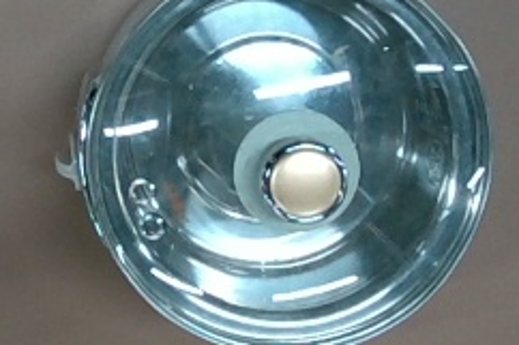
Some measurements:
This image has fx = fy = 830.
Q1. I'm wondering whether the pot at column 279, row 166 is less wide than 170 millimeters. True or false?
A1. False.

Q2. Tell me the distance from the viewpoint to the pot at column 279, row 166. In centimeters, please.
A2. 44.5

